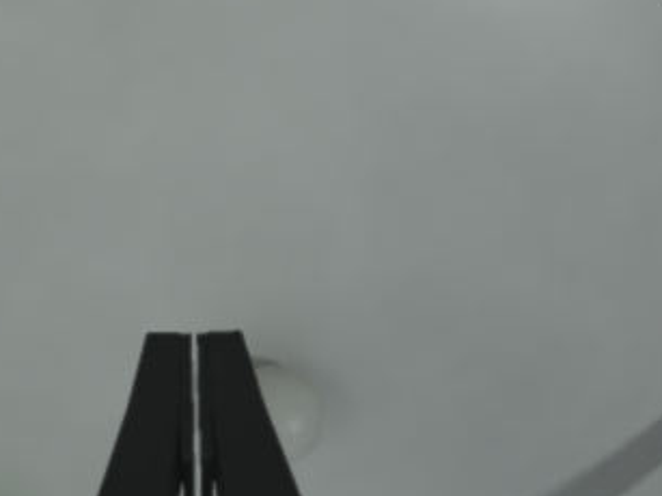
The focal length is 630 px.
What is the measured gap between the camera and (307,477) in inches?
11.28

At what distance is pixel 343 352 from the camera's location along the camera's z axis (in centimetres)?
25.5

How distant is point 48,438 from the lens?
0.809ft

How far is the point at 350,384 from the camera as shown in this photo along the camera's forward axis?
264 mm

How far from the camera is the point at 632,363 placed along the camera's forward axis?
30.4cm

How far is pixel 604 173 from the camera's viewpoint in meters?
0.245

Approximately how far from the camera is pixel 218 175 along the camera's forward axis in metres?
0.208
